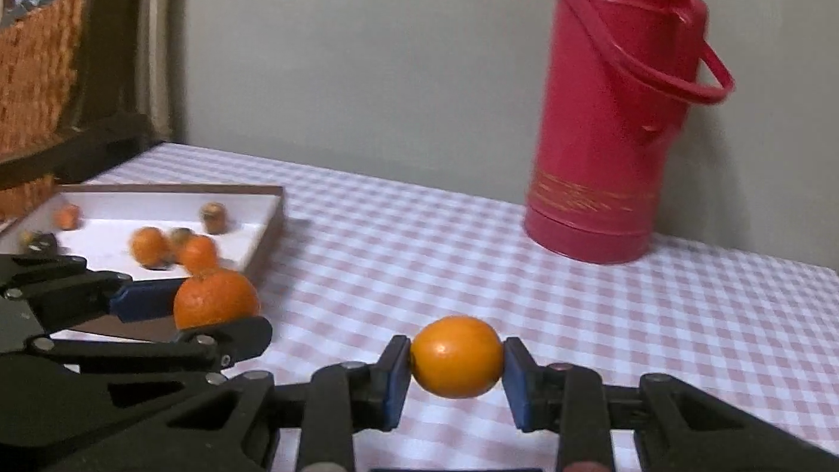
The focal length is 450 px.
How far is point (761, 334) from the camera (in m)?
0.35
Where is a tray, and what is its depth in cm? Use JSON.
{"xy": [113, 209], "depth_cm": 41.8}
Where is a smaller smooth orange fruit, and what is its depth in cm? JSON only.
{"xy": [200, 252], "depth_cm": 34.5}
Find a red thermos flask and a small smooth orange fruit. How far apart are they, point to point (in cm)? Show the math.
Red thermos flask: at (588, 122), depth: about 41.2 cm
Small smooth orange fruit: at (459, 352), depth: about 13.0 cm
Difference in the image plane: about 19.5 cm
Depth difference = 41.2 - 13.0 = 28.2 cm
Total distance = sqrt(difference in the image plane^2 + depth difference^2) = sqrt(19.5^2 + 28.2^2) = 34.3 cm
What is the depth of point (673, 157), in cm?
53.1
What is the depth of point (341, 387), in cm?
8.9
